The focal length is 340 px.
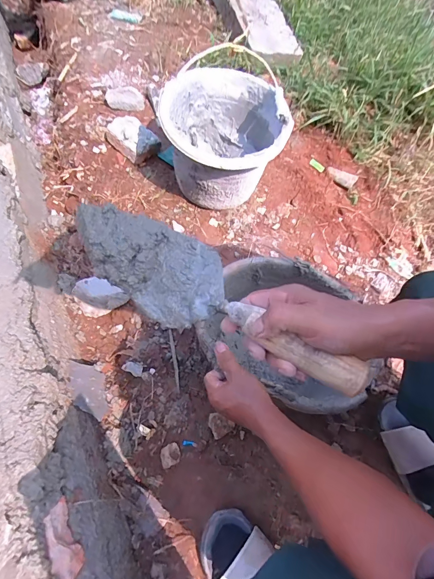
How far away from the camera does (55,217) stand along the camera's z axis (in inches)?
32.45

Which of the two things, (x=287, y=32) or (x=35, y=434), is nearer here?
(x=35, y=434)

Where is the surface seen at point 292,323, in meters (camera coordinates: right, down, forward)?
(0.060, 0.027, 0.266)

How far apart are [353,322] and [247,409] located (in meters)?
0.205

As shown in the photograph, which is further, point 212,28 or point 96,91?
point 212,28

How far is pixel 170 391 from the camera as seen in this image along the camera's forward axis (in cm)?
62.9

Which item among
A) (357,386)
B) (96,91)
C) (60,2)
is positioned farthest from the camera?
(60,2)

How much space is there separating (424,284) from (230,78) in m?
0.575

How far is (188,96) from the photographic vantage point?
2.348 feet

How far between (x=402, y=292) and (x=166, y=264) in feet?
1.543

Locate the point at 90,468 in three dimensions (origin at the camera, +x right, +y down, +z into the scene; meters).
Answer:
(-0.199, 0.281, 0.526)

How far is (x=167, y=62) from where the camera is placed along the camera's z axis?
39.77 inches

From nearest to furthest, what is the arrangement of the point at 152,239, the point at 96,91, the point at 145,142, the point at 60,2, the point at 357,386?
the point at 357,386 → the point at 152,239 → the point at 145,142 → the point at 96,91 → the point at 60,2

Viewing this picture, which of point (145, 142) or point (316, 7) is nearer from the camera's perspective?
point (145, 142)

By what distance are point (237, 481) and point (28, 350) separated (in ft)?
1.326

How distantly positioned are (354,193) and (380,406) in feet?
1.898

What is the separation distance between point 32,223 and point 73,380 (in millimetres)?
354

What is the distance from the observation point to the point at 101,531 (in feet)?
1.564

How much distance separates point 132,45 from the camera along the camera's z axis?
107.5cm

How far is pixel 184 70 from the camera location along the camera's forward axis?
66.6 centimetres

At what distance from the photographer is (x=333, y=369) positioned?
0.277m

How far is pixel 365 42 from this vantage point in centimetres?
110.3

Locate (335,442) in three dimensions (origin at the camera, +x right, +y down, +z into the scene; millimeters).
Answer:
(233, 301, 657)
